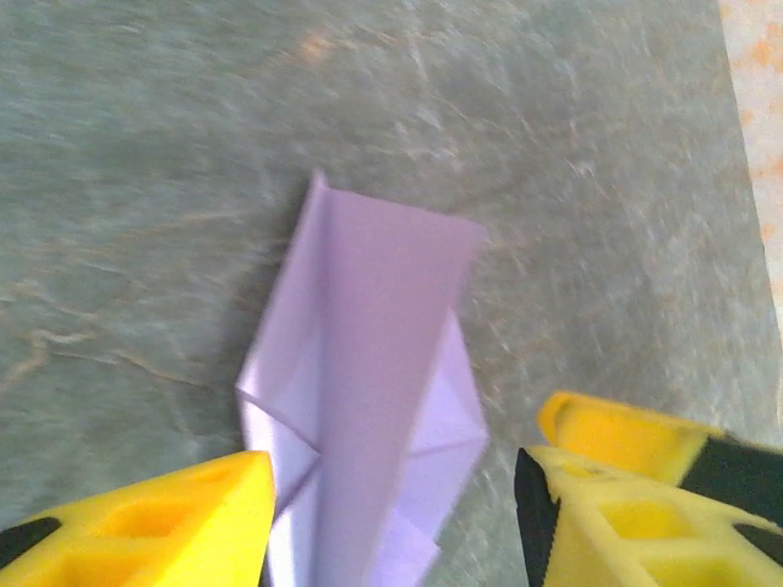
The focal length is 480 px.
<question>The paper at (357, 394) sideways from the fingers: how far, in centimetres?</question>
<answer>1.1 cm to the left</answer>
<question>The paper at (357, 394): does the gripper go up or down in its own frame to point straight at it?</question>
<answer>down</answer>
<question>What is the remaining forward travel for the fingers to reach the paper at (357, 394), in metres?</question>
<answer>0.061 m</answer>
